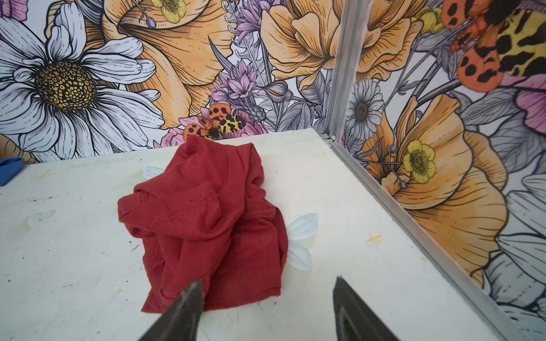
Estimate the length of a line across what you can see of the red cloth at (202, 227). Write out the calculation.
Actual span ≈ 18.6 cm
Edges: (182, 144), (223, 308)
Span in pixels = √((223 - 182)² + (308 - 144)²) = 169 px
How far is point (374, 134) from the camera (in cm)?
39.9
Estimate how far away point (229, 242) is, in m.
0.20
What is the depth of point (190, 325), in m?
0.08
